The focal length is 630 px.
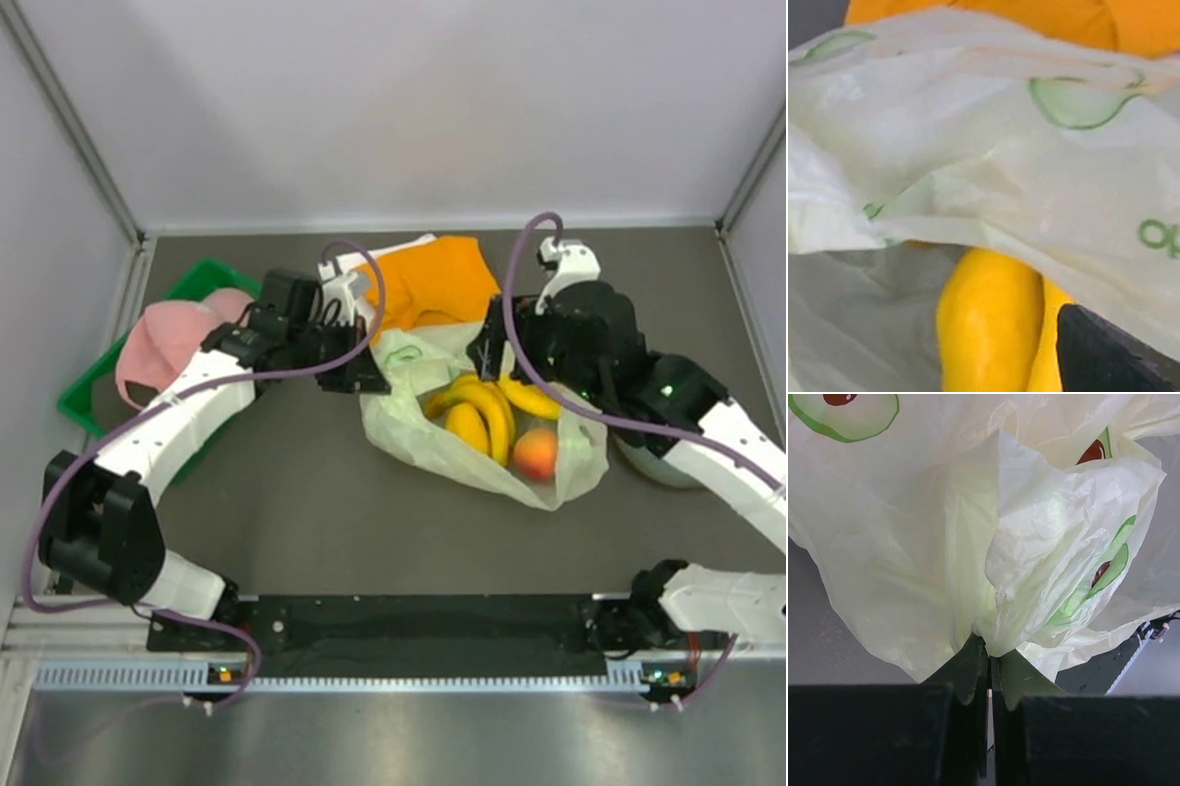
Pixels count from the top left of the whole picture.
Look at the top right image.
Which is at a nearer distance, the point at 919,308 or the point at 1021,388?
the point at 1021,388

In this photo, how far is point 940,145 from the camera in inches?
9.62

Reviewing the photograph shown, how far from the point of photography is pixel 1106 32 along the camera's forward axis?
1.337 feet

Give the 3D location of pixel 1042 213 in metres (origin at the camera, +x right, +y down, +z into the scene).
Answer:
(0.020, 0.007, 0.233)

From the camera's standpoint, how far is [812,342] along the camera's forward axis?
1.353 ft

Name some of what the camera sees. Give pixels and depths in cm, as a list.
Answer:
- yellow fruit (991, 334): 35.3 cm

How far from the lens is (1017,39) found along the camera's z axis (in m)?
0.287

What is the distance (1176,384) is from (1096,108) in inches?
6.03

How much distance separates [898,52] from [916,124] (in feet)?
0.136

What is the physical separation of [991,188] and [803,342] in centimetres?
23.6

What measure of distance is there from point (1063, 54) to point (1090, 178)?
6.8 cm

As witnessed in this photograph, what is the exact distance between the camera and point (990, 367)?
351 millimetres

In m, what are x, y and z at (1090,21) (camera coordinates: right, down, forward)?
(0.065, -0.108, 0.413)

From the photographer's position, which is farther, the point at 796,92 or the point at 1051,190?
the point at 796,92

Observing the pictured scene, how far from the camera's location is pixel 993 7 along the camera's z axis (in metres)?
0.433

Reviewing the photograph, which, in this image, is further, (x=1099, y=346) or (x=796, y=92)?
(x=796, y=92)

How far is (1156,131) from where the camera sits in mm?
235

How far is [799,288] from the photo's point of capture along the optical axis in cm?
42.3
